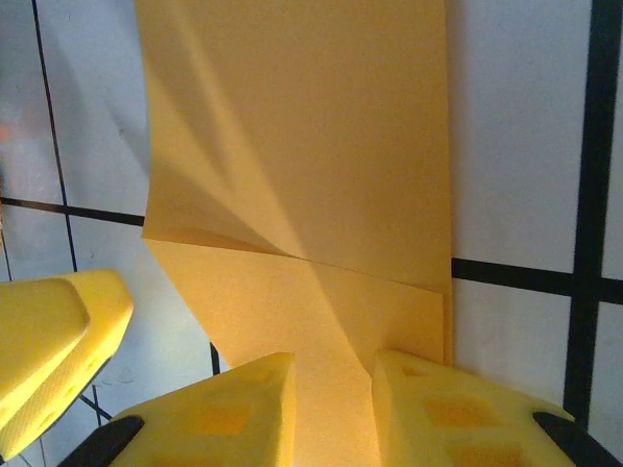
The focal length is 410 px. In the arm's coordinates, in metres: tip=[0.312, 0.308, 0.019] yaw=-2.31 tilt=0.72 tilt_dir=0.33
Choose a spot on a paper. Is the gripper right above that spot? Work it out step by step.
Paper: at (298, 221)
Where the gripper would land: (348, 363)
Offset right in the image ≈ -0.014 m
Offset up in the image ≈ 0.033 m
Image right, in the arm's axes = (cos(yaw), sin(yaw)) = (cos(-2.31), sin(-2.31)) = (-0.674, -0.739)
Image up, in the arm's axes = (-sin(yaw), cos(yaw)) = (0.739, -0.674)
Move = offset right × image right + offset up × image up = -0.014 × (-0.674, -0.739) + 0.033 × (0.739, -0.674) = (0.034, -0.012) m
New position = tip + move = (0.312, 0.308) + (0.034, -0.012) = (0.346, 0.296) m
Length of the move = √(0.034² + (-0.012)²) = 0.036 m
Lined up (within 0.02 m)? 0.036 ≥ 0.02, so no
